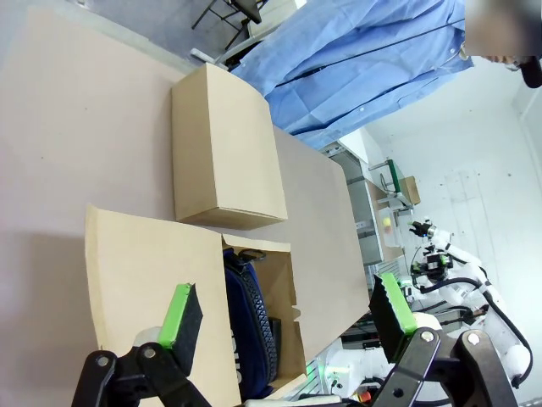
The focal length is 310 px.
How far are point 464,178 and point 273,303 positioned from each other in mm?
3164

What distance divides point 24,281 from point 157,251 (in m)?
0.154

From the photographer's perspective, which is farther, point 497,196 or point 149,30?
point 497,196

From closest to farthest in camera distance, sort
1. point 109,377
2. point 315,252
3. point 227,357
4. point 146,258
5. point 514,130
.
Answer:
point 109,377 < point 146,258 < point 227,357 < point 315,252 < point 514,130

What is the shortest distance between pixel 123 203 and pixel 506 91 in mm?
3656

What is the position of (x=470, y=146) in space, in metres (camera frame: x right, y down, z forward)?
(2.212, -0.683, 2.859)

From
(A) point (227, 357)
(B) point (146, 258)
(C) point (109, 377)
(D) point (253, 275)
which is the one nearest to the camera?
(C) point (109, 377)

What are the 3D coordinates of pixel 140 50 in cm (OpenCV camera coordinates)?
(-68.6, -82.6, 136.6)

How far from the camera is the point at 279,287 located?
21.10 inches

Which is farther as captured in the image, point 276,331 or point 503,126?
point 503,126

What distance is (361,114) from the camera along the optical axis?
0.826m

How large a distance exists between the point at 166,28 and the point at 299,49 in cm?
140.5

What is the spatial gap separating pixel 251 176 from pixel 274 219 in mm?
84

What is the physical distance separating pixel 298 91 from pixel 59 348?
743 mm

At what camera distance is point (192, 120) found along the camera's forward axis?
0.438 m

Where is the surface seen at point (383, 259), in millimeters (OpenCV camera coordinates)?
(769, 349, 1988)

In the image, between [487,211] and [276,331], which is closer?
[276,331]

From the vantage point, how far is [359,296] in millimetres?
1045

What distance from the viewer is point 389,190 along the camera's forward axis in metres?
2.366

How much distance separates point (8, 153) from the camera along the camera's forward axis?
0.243m

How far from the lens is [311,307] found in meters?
0.728

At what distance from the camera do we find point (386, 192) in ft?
7.636

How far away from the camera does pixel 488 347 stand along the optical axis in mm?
74
